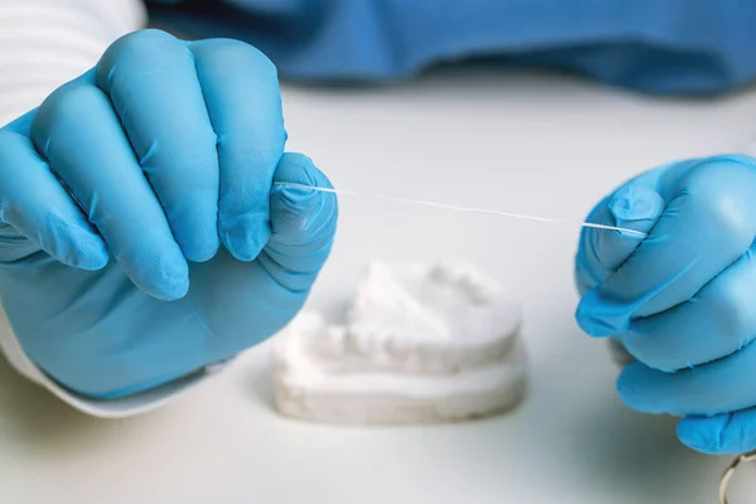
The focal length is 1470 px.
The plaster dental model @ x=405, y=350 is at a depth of 380 mm.
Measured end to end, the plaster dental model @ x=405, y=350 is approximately 64 mm.
